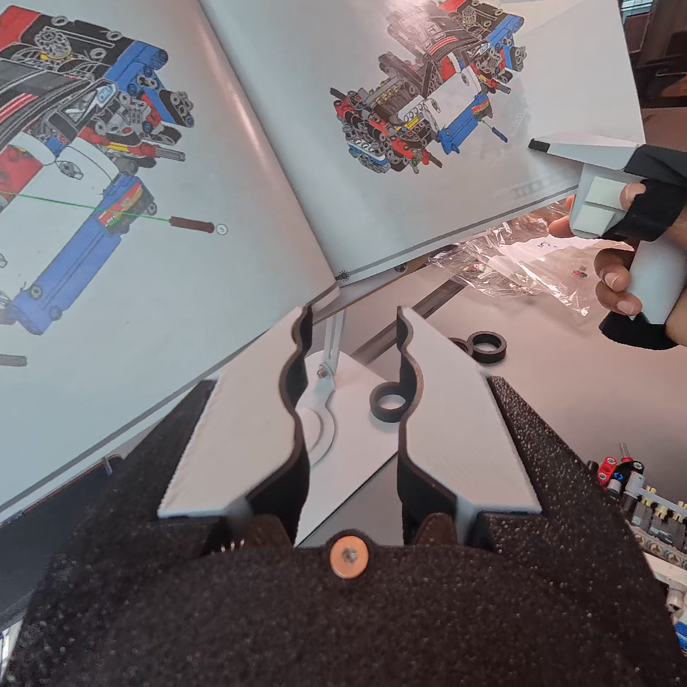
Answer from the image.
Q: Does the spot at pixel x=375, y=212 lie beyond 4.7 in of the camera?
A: Yep.
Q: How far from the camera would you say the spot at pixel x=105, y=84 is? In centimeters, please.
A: I'd estimate 13.4 cm.
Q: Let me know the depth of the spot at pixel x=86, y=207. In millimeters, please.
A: It's roughly 132 mm from the lens.
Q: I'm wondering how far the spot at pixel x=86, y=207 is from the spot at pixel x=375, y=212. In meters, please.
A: The distance is about 0.134 m.
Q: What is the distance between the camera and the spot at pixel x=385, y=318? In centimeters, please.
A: Roughly 45.6 cm.
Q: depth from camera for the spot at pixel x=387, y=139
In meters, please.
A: Looks like 0.194 m.
